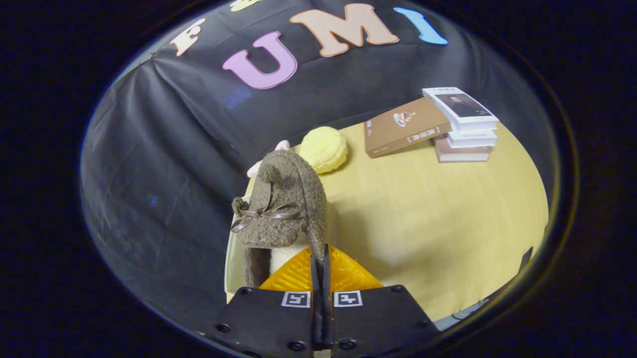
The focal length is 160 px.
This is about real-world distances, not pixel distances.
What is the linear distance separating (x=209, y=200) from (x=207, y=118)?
49.4 centimetres

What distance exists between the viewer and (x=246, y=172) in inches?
34.43

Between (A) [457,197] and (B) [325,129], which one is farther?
(B) [325,129]

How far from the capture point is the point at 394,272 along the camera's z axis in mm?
280

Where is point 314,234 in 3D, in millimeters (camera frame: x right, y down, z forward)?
(-7, 48, 134)

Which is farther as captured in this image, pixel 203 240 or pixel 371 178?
pixel 203 240

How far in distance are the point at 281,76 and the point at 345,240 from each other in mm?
755

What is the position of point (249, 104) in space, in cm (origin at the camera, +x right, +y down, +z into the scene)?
(-35.2, -45.2, 64.3)

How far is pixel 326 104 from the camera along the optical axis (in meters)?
0.665

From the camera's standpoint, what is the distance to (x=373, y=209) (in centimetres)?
39.6

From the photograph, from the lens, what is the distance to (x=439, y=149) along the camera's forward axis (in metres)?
0.350

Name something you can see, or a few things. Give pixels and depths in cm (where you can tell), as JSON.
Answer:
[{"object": "brown fleece shoe", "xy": [281, 209]}, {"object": "yellow knitted cushion", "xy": [323, 149], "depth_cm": 46.5}, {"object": "wooden table", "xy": [428, 214], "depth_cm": 31.9}]

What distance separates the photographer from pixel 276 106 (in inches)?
26.26

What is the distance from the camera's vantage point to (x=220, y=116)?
2.166ft

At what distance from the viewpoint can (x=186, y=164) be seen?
620 mm

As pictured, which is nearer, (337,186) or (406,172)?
(406,172)

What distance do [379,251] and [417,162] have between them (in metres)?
0.292

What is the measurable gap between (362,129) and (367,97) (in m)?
0.217
